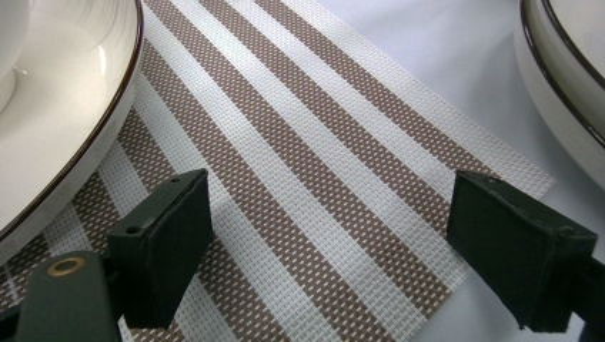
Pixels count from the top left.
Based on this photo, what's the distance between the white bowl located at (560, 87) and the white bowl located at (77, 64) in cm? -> 17 centimetres
